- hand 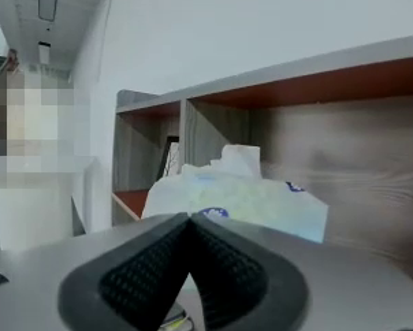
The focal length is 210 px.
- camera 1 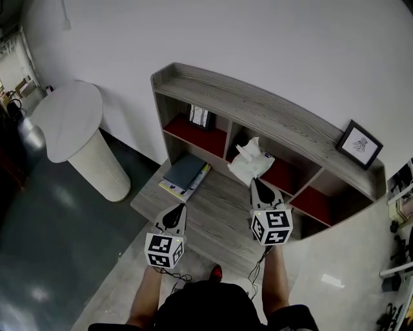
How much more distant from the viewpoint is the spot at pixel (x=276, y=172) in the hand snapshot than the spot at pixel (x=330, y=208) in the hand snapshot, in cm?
5.7 cm.

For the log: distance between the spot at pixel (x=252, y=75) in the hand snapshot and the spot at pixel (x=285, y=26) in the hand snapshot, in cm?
17.2 cm.

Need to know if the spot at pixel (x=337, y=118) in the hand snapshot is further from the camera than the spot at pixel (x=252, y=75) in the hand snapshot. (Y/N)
Y.

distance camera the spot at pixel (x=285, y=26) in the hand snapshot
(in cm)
25.9 cm.

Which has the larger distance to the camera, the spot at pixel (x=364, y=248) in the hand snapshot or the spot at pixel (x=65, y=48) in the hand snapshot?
The spot at pixel (x=65, y=48) in the hand snapshot.

